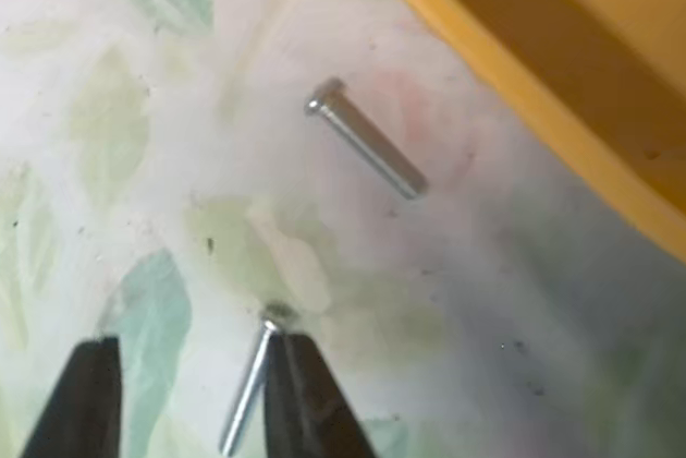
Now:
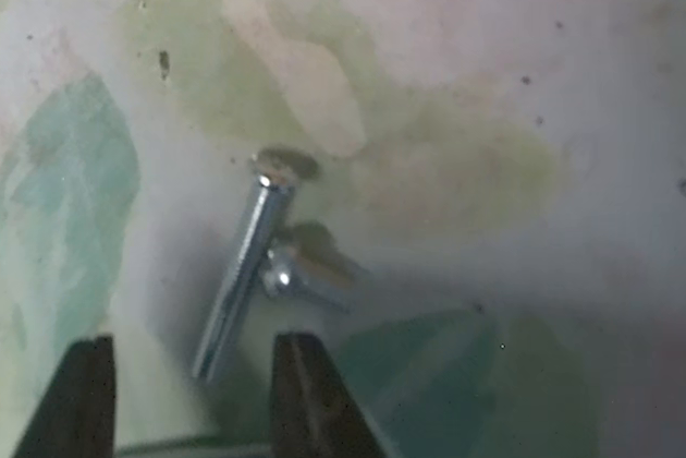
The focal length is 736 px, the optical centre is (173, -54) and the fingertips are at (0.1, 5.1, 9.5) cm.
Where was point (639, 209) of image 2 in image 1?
[492, 358]
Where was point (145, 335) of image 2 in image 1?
[190, 425]
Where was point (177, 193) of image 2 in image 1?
[214, 330]
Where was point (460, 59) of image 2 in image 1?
[386, 256]
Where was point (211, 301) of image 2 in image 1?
[234, 404]
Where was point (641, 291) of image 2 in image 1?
[495, 411]
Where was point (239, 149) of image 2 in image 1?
[253, 304]
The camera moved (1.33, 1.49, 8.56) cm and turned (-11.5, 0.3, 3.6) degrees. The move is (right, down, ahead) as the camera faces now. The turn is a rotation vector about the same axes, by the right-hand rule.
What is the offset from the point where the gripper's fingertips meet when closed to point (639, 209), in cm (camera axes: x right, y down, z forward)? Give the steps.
Same point in image 1: (492, 358)
Lens distortion: small
Without the rotation = (492, 358) rotated by (11.5, -0.3, -3.6) degrees = (480, 163)
Disparity in x = 480 - 639 = -159 px
Pixels from centre = 480 - 173 = 307 px
Depth = (focal length · move right - pixels from centre · move ahead) / disparity = (736 · 1.33 - 307 · 8.56) / (-159) = (978.88 - 2627.92) / (-159) = -1649.04 / (-159) = 10.4 cm
Right of the camera ≈ 6.6 cm
Down from the camera ≈ 3.5 cm
Offset = (right, down, depth) - fingertips = (6.6, 3.5, 10.4) - (0.1, 5.1, 9.5) = (6.5, -1.6, 0.9) cm
Between the fingers? no
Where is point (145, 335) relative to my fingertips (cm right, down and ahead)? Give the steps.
Same point in image 1: (190, 425)
Lens distortion: small, but non-square pixels can throw off triangulation
Depth ≈ 11.4 cm
Right of the camera ≈ -0.4 cm
Down from the camera ≈ 5.6 cm
Offset = (right, down, depth) - fingertips = (-0.4, 5.6, 11.4) - (0.1, 5.1, 9.5) = (-0.5, 0.5, 1.9) cm
Between the fingers? maybe
